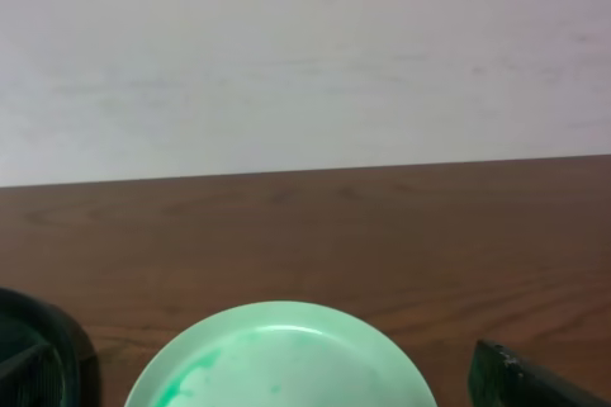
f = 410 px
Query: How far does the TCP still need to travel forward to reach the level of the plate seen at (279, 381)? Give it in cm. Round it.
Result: 14
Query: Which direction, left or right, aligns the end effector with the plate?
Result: right
